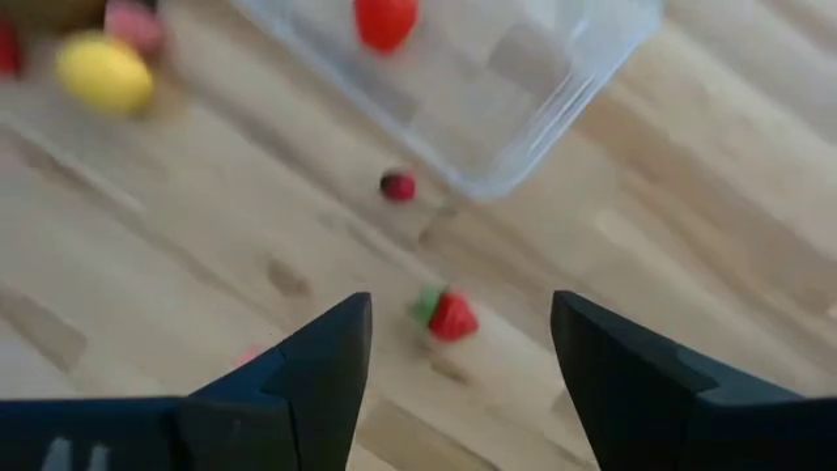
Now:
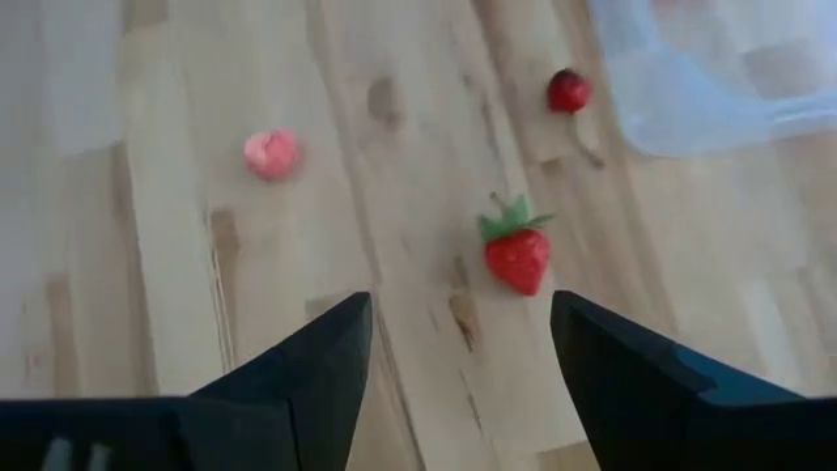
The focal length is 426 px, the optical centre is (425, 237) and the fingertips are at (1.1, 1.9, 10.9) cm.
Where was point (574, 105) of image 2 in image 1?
[408, 194]
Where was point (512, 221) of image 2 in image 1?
[430, 295]
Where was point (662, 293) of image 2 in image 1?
[552, 266]
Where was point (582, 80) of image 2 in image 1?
[400, 177]
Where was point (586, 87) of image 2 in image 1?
[406, 177]
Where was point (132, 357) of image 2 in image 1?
out of view
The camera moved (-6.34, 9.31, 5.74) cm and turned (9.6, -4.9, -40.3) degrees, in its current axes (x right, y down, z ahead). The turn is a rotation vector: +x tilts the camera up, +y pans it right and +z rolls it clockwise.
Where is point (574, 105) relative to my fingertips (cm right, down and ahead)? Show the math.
Same point in image 1: (408, 194)
Lens distortion: small
Corrected for the turn = (408, 194) rotated by (-9.6, 4.9, 40.3) degrees = (449, 271)
Parallax in y = 271 - 105 = 166 px
Pixels from centre = 271 - 237 = 34 px
Depth = (focal length · move down - pixels from centre · move ahead) / parallax = (426 · 9.31 - 34 · 5.74) / 166 = (3966.06 - 195.16) / 166 = 3770.9 / 166 = 22.7 cm
Right of the camera = (x - centre x) · depth / focal length = (574 - 425) · 22.7 / 426 = 7.9 cm
Down from the camera = (y - centre y) · depth / focal length = (105 - 237) · 22.7 / 426 = -7.0 cm
From the fingertips = (right, down, depth) - fingertips = (7.9, -7.0, 22.7) - (1.1, 1.9, 10.9) = (6.8, -8.9, 11.8) cm
Between the fingers? no
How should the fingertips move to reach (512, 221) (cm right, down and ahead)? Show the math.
Same point in image 1: (430, 295)
Lens distortion: small
Corrected for the turn = (430, 295) rotated by (-9.6, 4.9, 40.3) degrees = (399, 366)
Parallax in y = 366 - 221 = 145 px
Pixels from centre = 366 - 237 = 129 px
Depth = (focal length · move down - pixels from centre · move ahead) / parallax = (426 · 9.31 - 129 · 5.74) / 145 = (3966.06 - 740.46) / 145 = 3225.6 / 145 = 22.2 cm
Right of the camera = (x - centre x) · depth / focal length = (512 - 425) · 22.2 / 426 = 4.5 cm
Down from the camera = (y - centre y) · depth / focal length = (221 - 237) · 22.2 / 426 = -0.8 cm
From the fingertips = (right, down, depth) - fingertips = (4.5, -0.8, 22.2) - (1.1, 1.9, 10.9) = (3.4, -2.7, 11.3) cm
Between the fingers? no
